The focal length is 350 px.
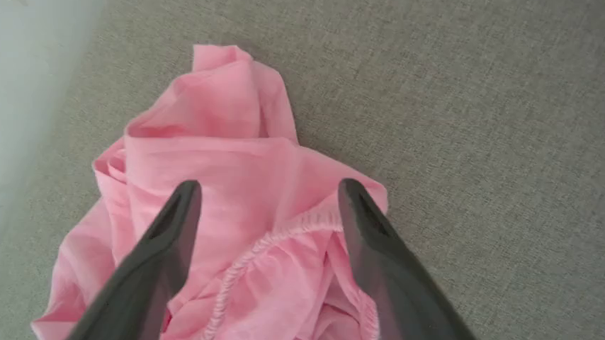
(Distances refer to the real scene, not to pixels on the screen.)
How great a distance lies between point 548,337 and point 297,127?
17.0 centimetres

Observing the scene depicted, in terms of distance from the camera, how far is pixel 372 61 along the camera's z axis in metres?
0.194

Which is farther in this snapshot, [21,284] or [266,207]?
[21,284]

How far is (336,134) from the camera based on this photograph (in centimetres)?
20.0

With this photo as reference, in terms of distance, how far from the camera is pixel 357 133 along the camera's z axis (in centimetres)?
19.7

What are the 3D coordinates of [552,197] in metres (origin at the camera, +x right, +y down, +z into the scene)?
(0.125, 0.014, 0.180)

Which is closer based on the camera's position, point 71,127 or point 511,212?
point 511,212

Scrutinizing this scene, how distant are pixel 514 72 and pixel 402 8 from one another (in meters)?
0.067

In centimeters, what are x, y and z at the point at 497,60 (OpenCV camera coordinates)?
(10.1, -5.7, 18.0)

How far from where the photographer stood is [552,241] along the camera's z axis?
7.13 inches

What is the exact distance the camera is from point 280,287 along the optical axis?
16.7cm

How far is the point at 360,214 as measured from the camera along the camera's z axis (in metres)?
0.088

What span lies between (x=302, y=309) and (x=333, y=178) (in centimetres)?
6.4

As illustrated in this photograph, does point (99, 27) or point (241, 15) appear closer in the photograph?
point (241, 15)

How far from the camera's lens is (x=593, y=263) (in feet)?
0.589

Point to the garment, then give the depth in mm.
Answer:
(229, 140), 165 mm

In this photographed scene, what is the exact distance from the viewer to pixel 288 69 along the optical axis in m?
0.207

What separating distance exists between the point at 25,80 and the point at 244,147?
0.316 meters
